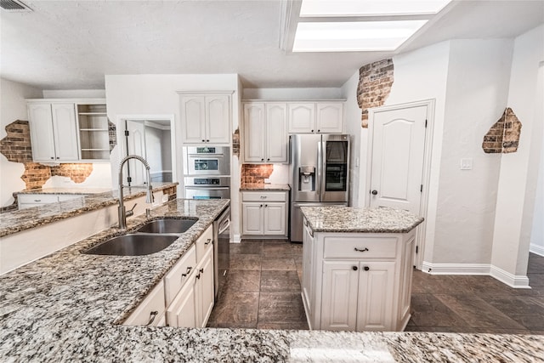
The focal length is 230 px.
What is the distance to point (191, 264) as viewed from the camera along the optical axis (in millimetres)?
1432

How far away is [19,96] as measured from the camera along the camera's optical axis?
3.79m

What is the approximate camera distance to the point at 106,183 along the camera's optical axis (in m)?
4.28

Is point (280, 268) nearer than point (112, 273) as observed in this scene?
No

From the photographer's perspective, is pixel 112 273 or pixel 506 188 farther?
pixel 506 188

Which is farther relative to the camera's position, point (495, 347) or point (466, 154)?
point (466, 154)

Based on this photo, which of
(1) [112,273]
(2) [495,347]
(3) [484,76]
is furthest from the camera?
(3) [484,76]

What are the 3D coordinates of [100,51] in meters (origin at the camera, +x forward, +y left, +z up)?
(2.76, 2.08, 1.58)

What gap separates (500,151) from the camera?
2.56 metres

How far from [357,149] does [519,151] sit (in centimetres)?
171

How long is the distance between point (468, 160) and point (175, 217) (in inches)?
125

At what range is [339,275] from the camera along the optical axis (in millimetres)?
1638

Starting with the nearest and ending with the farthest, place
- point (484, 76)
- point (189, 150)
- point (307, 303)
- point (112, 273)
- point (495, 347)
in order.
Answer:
point (495, 347), point (112, 273), point (307, 303), point (484, 76), point (189, 150)

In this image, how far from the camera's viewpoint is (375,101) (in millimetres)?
3146

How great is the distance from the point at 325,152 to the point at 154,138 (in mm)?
2765

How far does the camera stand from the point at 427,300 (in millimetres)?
2227

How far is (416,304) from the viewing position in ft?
7.10

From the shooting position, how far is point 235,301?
2.19 metres

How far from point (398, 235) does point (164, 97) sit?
3.65 metres

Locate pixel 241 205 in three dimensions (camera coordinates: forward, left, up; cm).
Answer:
(379, 50, -40)

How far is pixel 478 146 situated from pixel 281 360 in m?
3.21

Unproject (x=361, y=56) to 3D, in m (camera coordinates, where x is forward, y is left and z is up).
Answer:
(2.91, -1.15, 1.60)

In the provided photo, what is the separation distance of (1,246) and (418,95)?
3648mm
